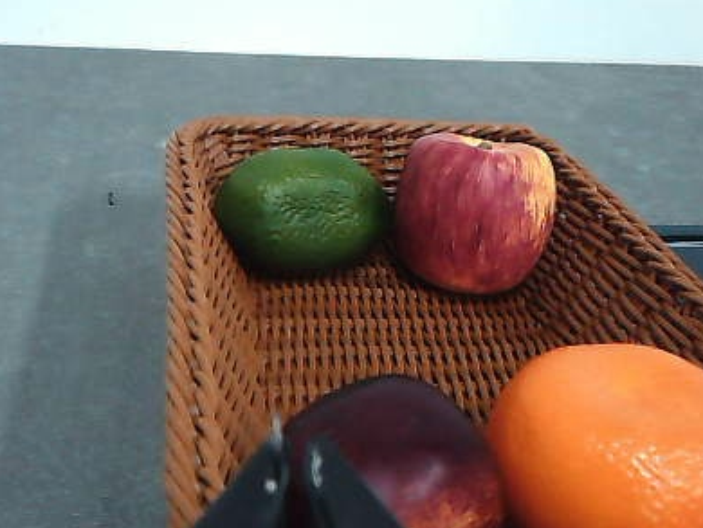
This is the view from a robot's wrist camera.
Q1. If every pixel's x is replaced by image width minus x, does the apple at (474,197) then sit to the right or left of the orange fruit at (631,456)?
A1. right

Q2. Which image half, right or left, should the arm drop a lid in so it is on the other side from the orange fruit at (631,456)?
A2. left

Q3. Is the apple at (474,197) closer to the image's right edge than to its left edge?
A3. yes

